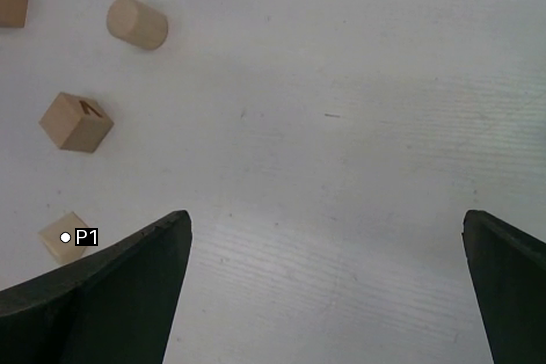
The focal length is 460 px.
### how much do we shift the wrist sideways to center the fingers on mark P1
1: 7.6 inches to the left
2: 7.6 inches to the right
1

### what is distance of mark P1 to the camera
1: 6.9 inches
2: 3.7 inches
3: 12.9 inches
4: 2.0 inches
3

